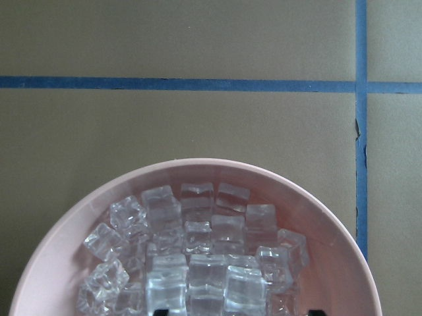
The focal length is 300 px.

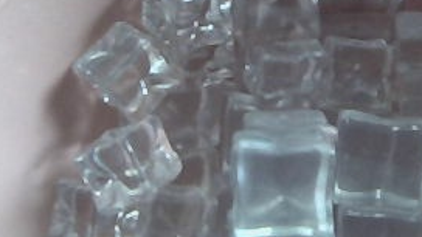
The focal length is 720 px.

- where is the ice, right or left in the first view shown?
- left
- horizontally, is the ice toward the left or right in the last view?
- left
